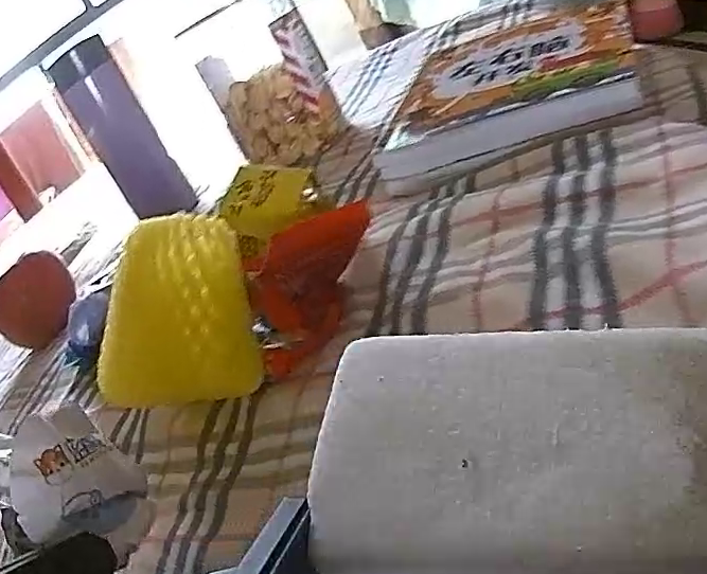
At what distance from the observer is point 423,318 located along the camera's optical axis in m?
0.261

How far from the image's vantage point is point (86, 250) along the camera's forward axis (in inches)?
28.88

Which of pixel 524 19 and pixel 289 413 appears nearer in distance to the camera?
pixel 289 413

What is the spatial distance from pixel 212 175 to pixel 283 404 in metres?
0.435

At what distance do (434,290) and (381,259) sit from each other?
49mm

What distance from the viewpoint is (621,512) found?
0.296 feet

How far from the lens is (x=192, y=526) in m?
0.248

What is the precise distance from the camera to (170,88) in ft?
12.281

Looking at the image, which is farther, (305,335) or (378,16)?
(378,16)

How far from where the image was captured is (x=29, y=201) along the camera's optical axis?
8.279 feet

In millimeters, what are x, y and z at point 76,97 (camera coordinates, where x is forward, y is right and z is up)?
(546, -262, 171)

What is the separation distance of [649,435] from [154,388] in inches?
8.04

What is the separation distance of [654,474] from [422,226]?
23.2cm

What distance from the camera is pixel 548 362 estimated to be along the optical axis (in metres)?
0.113

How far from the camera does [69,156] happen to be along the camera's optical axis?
3.654 metres

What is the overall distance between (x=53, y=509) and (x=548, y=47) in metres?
0.384

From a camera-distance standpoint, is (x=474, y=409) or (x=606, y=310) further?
(x=606, y=310)

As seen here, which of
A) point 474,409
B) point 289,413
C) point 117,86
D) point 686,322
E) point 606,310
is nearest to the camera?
point 474,409

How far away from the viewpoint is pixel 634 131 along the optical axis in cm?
28.6

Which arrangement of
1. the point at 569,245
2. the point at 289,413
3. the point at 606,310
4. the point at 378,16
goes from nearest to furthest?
the point at 606,310 < the point at 569,245 < the point at 289,413 < the point at 378,16

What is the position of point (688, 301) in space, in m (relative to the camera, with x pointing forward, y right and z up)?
(0.180, 0.101, -0.004)

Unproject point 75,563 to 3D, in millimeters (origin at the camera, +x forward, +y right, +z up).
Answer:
(180, -93, -82)

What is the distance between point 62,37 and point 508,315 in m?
4.049
